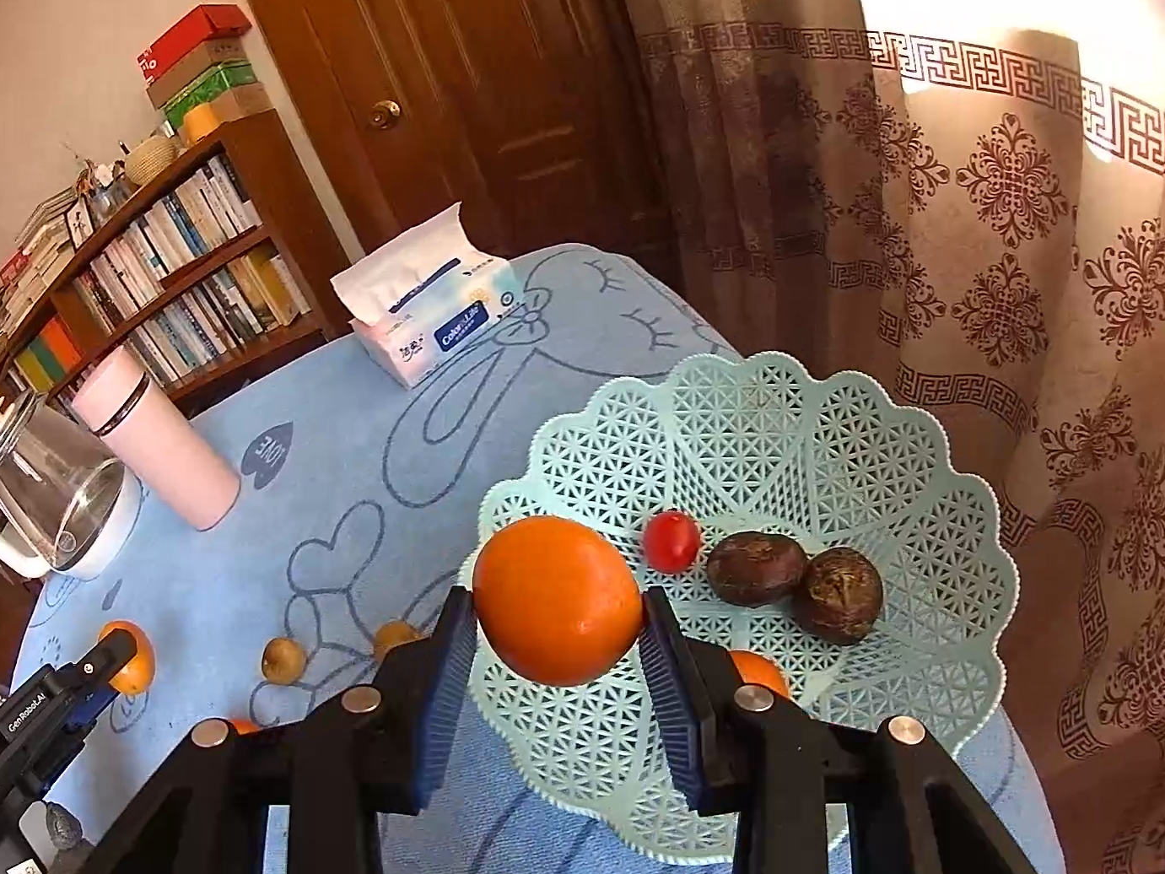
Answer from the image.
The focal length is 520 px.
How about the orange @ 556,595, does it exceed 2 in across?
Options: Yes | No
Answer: No
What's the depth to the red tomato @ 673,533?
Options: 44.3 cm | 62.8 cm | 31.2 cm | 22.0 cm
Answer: 22.0 cm
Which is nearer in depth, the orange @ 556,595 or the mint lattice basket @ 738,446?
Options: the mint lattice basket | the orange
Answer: the orange
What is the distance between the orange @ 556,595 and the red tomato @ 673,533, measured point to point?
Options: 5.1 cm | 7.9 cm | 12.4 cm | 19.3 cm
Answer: 12.4 cm
